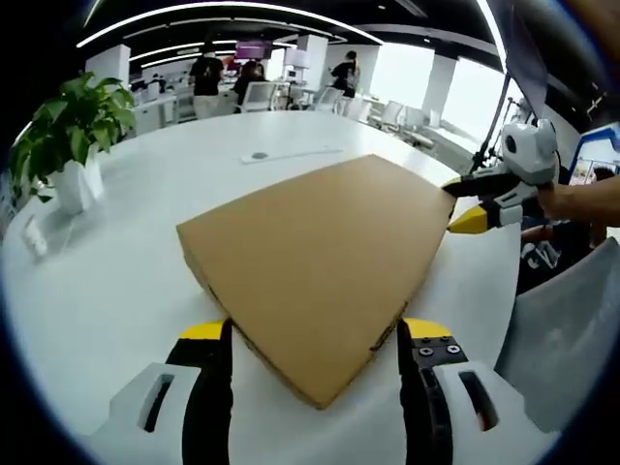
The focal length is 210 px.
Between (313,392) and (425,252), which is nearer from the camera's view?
(313,392)

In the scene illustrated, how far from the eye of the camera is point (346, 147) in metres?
0.587

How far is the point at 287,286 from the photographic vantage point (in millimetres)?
107

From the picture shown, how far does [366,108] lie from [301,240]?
4.697 metres

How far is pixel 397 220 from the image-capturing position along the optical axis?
0.546 feet

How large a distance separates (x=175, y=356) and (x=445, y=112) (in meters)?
5.213

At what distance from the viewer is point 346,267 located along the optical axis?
0.403ft

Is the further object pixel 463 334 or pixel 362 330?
pixel 463 334

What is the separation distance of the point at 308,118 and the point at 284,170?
0.592 meters

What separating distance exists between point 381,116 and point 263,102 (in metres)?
2.394

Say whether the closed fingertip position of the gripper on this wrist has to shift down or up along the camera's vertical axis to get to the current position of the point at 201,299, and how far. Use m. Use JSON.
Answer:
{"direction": "down", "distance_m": 0.021}

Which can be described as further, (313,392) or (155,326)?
(155,326)

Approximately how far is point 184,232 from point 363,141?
69.0 cm

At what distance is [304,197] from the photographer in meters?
0.171

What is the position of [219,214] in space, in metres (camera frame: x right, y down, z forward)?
(-0.072, -0.013, 0.139)

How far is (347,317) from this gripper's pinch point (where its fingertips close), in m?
0.032

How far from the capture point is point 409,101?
12.782 ft

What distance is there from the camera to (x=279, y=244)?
0.418ft

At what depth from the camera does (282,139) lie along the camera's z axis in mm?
565

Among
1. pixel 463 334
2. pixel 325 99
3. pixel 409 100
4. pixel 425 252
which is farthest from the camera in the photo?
pixel 409 100

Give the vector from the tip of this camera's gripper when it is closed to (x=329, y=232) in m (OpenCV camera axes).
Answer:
(0.011, -0.050, 0.018)

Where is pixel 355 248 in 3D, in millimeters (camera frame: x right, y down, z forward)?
(25, 11, 135)

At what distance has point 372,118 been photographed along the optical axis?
378.7 centimetres

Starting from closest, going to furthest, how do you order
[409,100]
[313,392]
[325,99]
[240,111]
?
[313,392], [240,111], [325,99], [409,100]

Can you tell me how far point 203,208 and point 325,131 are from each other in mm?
572

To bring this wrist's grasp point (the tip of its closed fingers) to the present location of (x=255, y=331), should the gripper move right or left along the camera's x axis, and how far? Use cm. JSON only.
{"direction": "left", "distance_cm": 2.7}

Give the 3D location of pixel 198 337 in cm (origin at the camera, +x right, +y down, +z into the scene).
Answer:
(-6.0, 5.3, 8.0)
